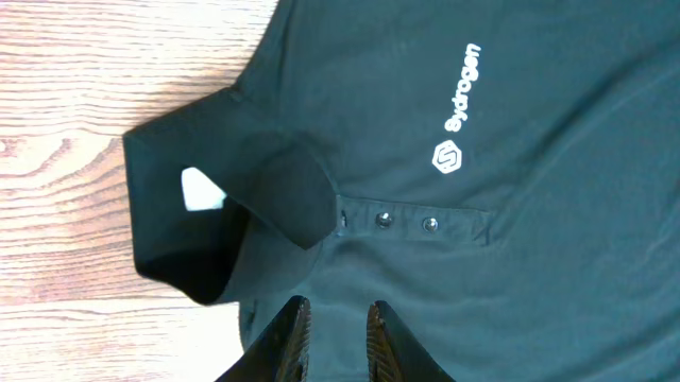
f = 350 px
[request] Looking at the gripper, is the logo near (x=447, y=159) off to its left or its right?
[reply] right
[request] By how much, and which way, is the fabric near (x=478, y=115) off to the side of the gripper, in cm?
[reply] 10.7 cm to the right
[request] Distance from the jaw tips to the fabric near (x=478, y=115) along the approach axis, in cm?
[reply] ~19.5 cm
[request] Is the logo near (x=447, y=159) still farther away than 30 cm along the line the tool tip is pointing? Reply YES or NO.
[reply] NO
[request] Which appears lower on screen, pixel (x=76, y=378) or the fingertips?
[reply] pixel (x=76, y=378)
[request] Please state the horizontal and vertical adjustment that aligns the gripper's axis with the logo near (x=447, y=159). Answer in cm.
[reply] 8.5 cm to the right, then 2.5 cm down
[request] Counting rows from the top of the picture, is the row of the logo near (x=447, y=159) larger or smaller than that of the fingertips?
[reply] smaller
